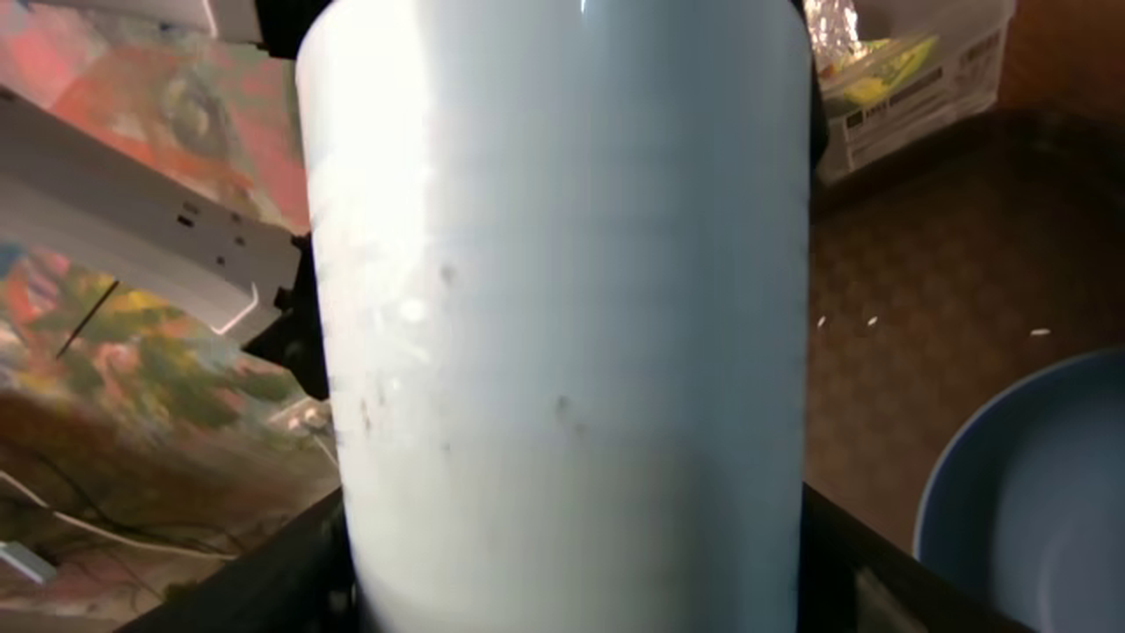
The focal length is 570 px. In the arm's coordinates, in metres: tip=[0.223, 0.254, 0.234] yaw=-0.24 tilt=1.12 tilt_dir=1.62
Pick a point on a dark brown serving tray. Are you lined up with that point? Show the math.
Dark brown serving tray: pixel (971, 231)
Where the gripper would land, going straight down: (556, 523)
Gap right in the image: about 0.132 m
Gap up in the image: about 0.200 m
Image right, in the arm's axes = (cos(yaw), sin(yaw)) = (cos(-0.24), sin(-0.24)) = (0.971, -0.238)
Image up, in the arm's axes = (-sin(yaw), cos(yaw)) = (0.238, 0.971)
Move = gap right * image right + gap up * image up = 0.132 * (0.971, -0.238) + 0.200 * (0.238, 0.971) = (0.176, 0.163) m
Target = tip + move = (0.223, 0.254) + (0.176, 0.163) = (0.399, 0.417) m
Length of the move = sqrt(0.176^2 + 0.163^2) = 0.240 m
Lined up (within 0.02 m)? 0.240 >= 0.02, so no
